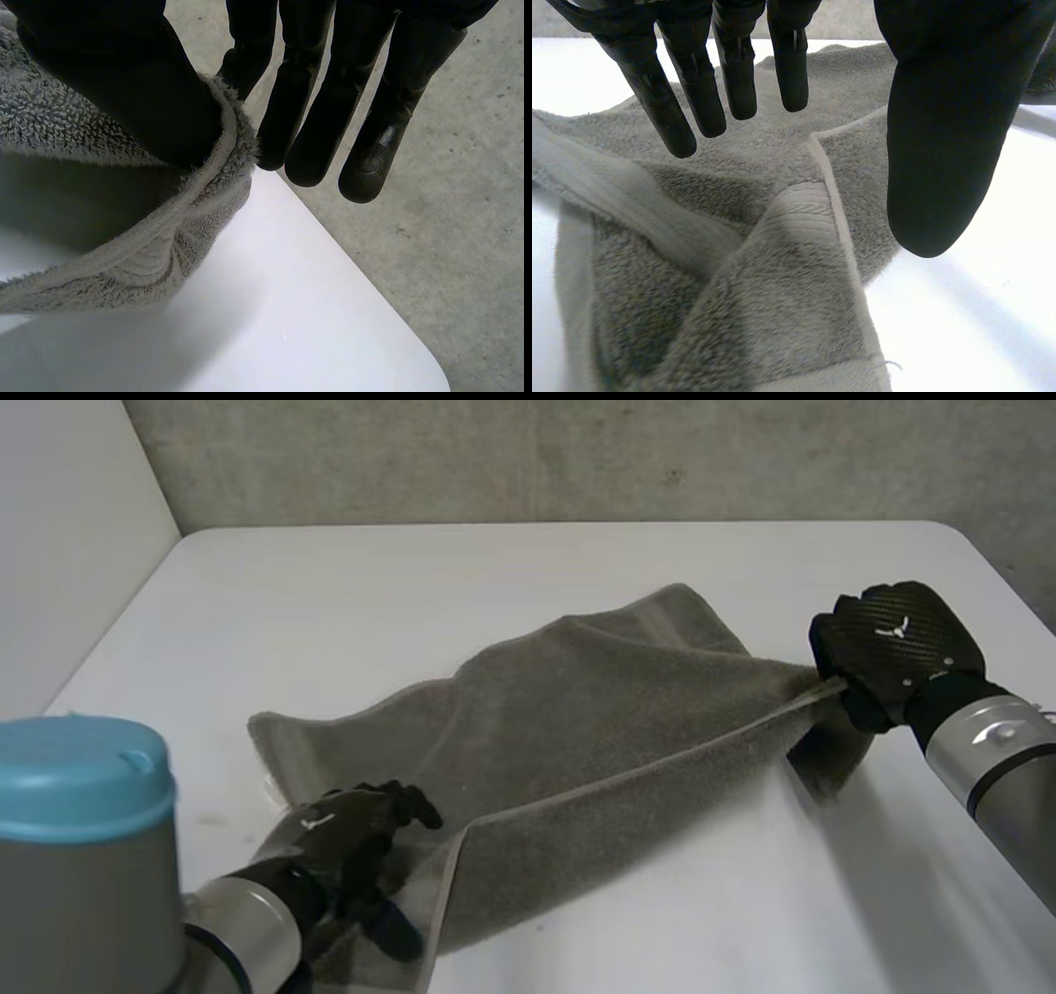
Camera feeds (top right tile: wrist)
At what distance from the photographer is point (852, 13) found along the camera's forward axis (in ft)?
2.607

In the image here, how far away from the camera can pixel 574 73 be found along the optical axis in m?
0.475

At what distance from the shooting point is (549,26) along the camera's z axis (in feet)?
1.928

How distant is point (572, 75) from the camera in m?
0.466

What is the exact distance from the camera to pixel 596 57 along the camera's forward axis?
53.3 centimetres
